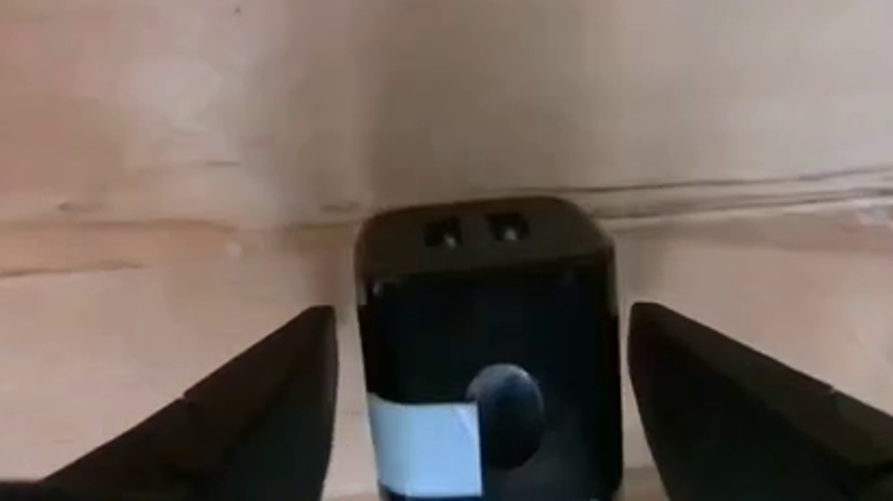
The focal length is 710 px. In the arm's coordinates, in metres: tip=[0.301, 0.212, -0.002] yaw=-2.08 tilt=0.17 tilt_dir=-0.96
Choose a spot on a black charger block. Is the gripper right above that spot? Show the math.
Black charger block: pixel (486, 371)
Where the gripper would land: (502, 332)
Offset right in the image ~ -0.006 m
Offset up in the image ~ 0.005 m (as if seen from straight overhead; perspective puts the point's pixel below the landing spot)
Image right, in the arm's axes = (cos(yaw), sin(yaw)) = (cos(-2.08), sin(-2.08)) = (-0.487, -0.873)
Image up, in the arm's axes = (-sin(yaw), cos(yaw)) = (0.873, -0.487)
Move = offset right * image right + offset up * image up = -0.006 * (-0.487, -0.873) + 0.005 * (0.873, -0.487) = (0.007, 0.003) m
Target = tip + move = (0.301, 0.212) + (0.007, 0.003) = (0.308, 0.215) m
Distance to move = sqrt(0.007**2 + 0.003**2) = 0.008 m
Lined up (within 0.02 m)? 0.008 < 0.02, so yes
